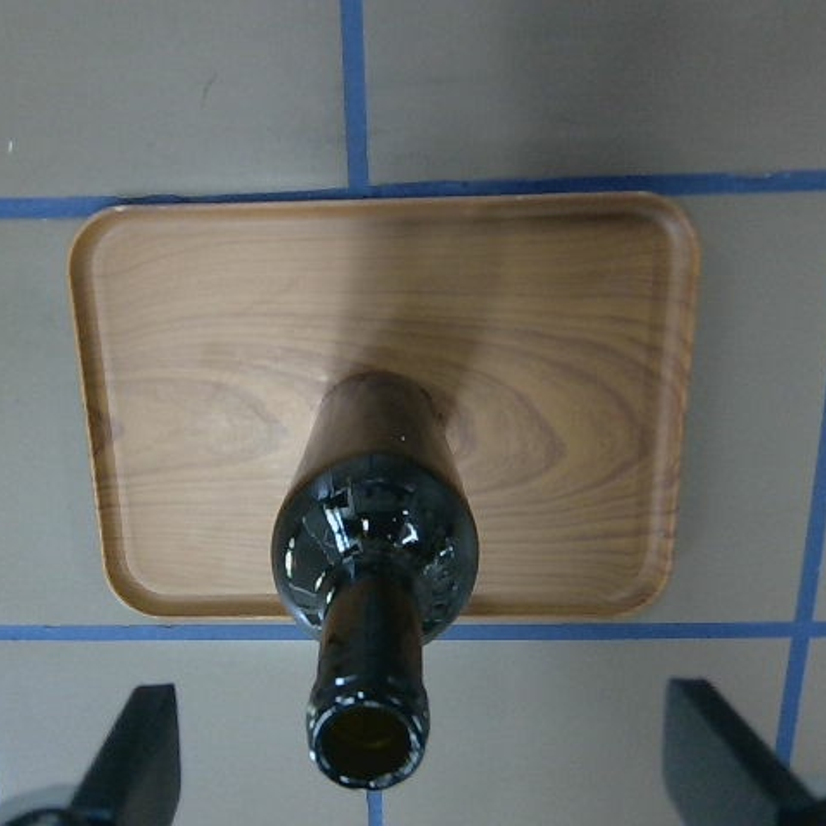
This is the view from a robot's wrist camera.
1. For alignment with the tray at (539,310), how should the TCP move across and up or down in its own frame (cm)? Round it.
It's 8 centimeters to the right and 8 centimeters up.
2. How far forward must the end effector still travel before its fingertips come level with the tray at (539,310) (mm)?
About 256 millimeters, forward only.
